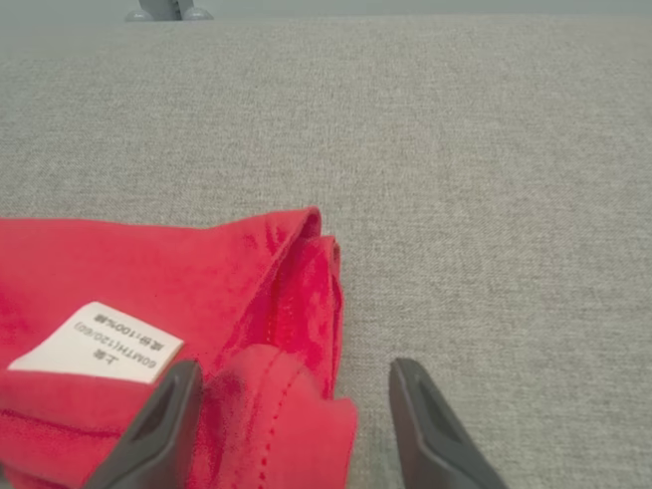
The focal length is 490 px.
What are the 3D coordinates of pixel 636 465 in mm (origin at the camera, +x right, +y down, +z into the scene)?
(78, 55, 120)

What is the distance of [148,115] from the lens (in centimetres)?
22.2

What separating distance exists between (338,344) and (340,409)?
0.140ft

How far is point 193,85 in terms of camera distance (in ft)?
0.795

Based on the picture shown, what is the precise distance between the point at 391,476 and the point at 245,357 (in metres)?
0.050

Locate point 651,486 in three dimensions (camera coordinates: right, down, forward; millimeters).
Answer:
(80, 59, 117)

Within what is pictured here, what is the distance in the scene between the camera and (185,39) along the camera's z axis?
0.933 ft

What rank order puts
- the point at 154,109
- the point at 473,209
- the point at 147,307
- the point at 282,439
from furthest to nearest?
the point at 154,109, the point at 473,209, the point at 147,307, the point at 282,439

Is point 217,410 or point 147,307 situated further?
point 147,307

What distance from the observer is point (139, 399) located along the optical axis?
0.341ft

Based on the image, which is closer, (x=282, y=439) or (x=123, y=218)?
(x=282, y=439)

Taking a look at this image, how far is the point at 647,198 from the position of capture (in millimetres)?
188

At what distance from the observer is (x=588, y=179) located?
0.638 feet

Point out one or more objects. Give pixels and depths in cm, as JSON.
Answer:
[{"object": "white label", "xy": [99, 344], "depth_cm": 11.6}, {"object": "red hem", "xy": [287, 448], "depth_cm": 8.5}]

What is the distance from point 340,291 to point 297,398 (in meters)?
0.055

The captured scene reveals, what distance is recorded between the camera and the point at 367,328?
145 mm

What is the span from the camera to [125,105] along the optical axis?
0.229 m

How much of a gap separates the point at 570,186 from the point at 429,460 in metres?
0.143
